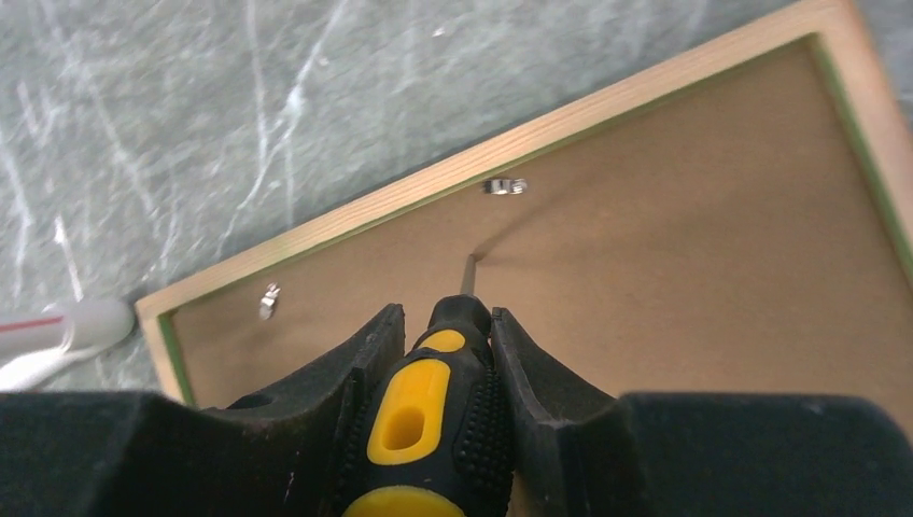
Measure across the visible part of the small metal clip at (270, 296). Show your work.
Actual span ≈ 2.5 cm
Endpoints: (262, 319), (275, 283)
Span in the image = √((275 - 262)² + (319 - 283)²) = 38 px
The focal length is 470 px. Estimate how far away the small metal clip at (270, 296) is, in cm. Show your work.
Depth = focal length · actual span / span in the image = 470 · 2.5 / 38 = 30.9 cm
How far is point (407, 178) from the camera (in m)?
0.259
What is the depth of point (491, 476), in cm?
8.1
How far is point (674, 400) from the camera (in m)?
0.034
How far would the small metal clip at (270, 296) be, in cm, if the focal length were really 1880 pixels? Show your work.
Depth = focal length · actual span / span in the image = 1880 · 2.5 / 38 = 123.7 cm
